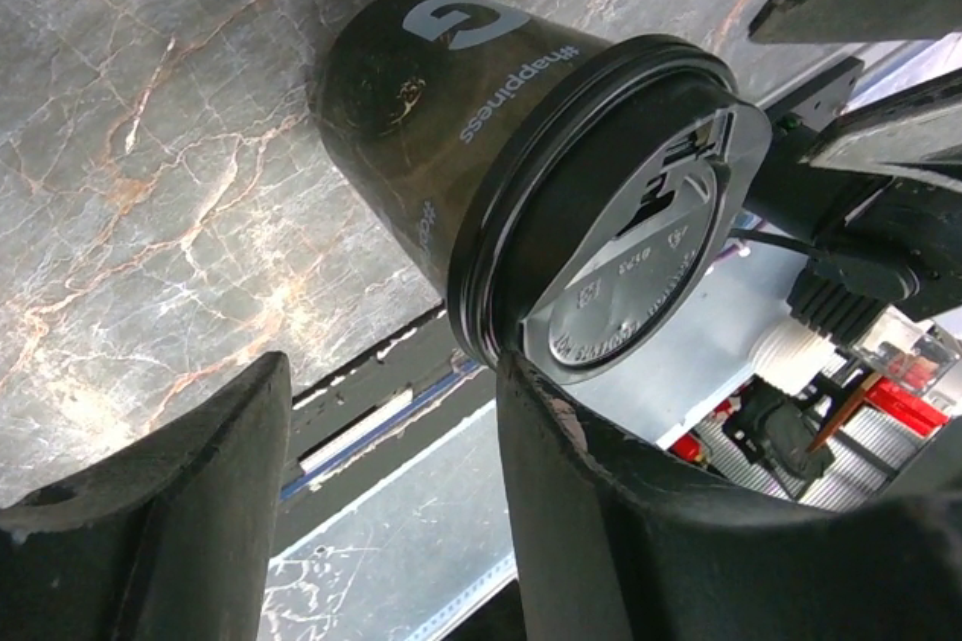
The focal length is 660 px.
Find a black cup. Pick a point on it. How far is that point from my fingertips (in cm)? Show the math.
Where the fingertips would meet: at (390, 360), depth: about 14.9 cm
Black cup: at (547, 149), depth: about 13.4 cm
Ahead = object depth - fingertip depth = 13.4 - 14.9 = -1.5 cm
Right of the fingertips: about 3.2 cm
Down from the fingertips: about -4.5 cm
Total distance = sqrt(ahead^2 + right^2 + down^2) = sqrt((-1.5)^2 + 3.2^2 + (-4.5)^2) = 5.7 cm
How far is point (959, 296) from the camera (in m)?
0.338
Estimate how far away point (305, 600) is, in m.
0.435
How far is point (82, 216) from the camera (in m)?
0.183
